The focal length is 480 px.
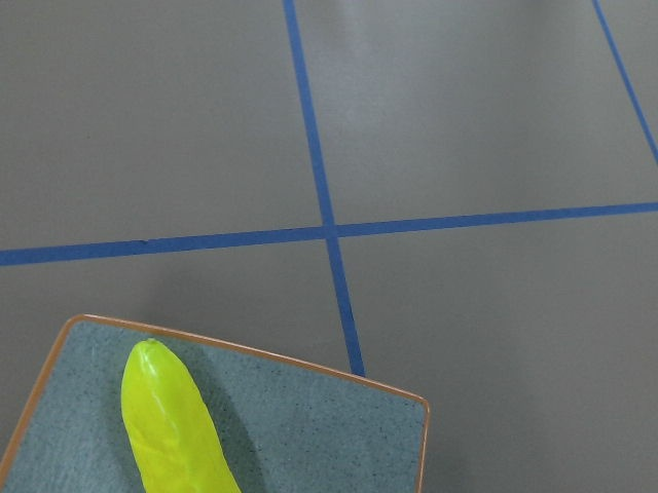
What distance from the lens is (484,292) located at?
1.313 ft

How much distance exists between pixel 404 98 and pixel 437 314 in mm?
198

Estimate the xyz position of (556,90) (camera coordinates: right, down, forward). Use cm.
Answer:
(24.1, -16.7, 50.5)

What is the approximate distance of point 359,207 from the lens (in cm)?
38.4

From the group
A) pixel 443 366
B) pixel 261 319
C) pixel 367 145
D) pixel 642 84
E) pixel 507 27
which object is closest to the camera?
pixel 261 319

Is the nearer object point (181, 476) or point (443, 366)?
point (181, 476)

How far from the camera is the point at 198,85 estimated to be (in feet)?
1.213

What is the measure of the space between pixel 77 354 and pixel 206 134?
0.189 meters

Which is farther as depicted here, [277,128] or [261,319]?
[277,128]

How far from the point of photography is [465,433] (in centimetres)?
35.7

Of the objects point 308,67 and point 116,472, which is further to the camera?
point 308,67

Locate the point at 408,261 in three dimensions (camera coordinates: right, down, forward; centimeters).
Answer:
(6.4, 1.0, 38.5)

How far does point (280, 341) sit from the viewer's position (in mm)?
332

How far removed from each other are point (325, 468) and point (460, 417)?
5.23 inches

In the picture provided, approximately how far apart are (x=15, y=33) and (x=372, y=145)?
10.87 inches

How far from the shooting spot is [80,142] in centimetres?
32.8

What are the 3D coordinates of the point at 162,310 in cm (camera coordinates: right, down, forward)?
(-10.9, 4.1, 31.4)

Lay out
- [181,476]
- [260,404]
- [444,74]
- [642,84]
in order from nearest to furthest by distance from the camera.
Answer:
[181,476] → [260,404] → [444,74] → [642,84]

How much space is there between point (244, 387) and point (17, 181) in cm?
20.0

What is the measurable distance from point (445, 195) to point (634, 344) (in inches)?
8.86

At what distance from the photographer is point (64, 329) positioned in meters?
0.234

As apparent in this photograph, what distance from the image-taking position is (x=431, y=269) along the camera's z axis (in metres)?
0.390

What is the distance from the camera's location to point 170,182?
340 mm
